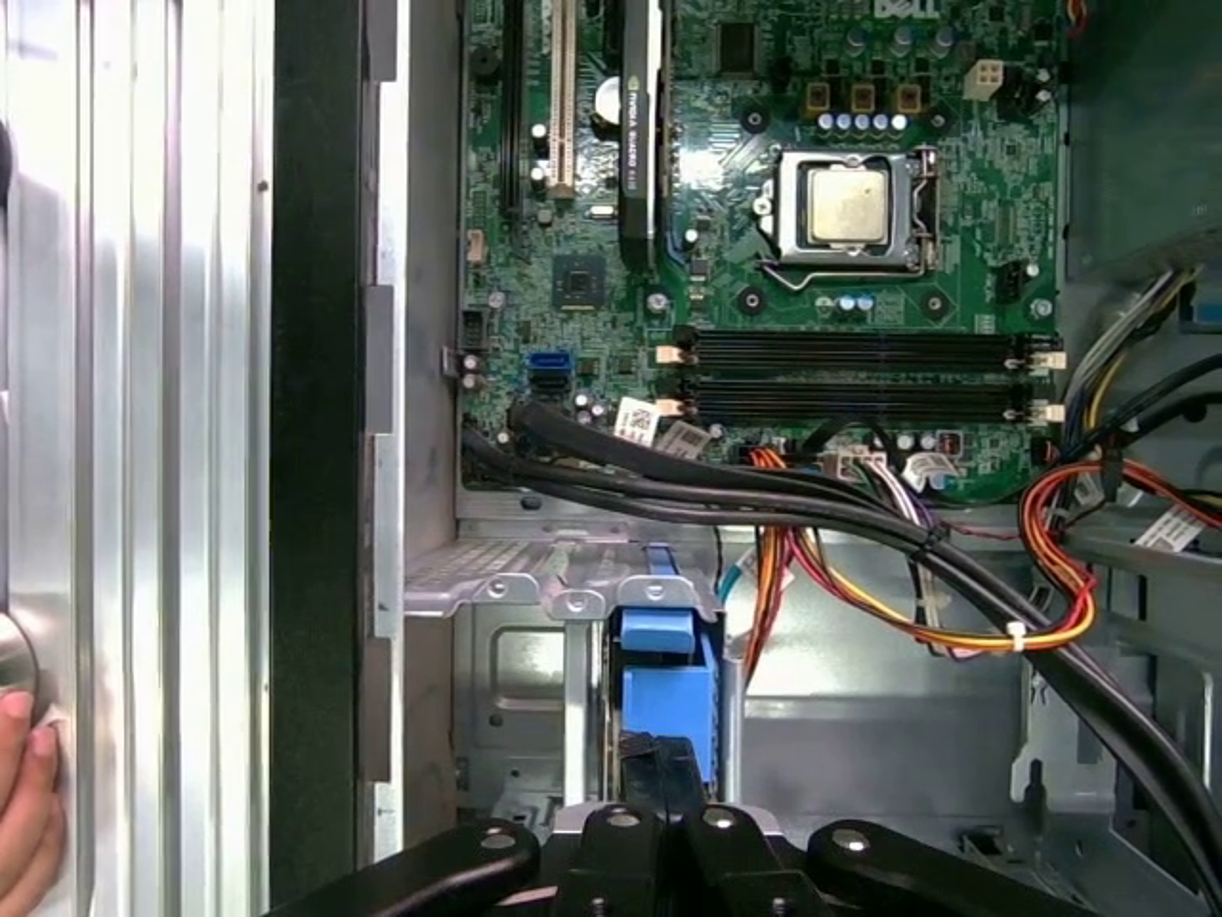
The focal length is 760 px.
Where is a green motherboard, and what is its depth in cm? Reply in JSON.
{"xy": [905, 234], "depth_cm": 30.6}
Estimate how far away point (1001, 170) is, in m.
0.310
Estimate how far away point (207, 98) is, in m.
0.334
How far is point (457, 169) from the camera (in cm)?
31.3
